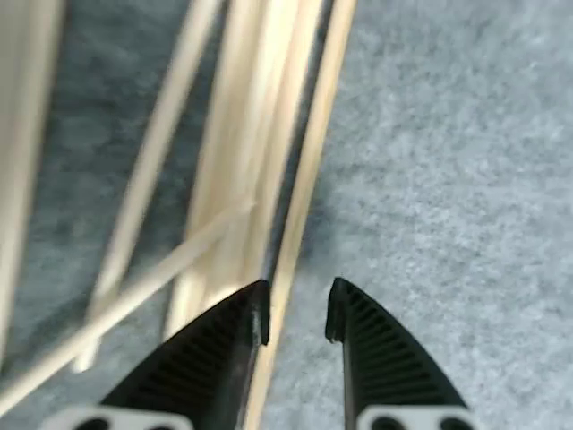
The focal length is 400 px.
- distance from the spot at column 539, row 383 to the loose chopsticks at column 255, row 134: 5.3 inches
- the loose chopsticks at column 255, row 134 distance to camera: 4.8 inches
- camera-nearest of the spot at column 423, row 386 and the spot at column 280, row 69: the spot at column 423, row 386
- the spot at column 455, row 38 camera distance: 4.5 inches
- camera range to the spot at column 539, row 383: 5.8 inches
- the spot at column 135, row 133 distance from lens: 4.7 inches
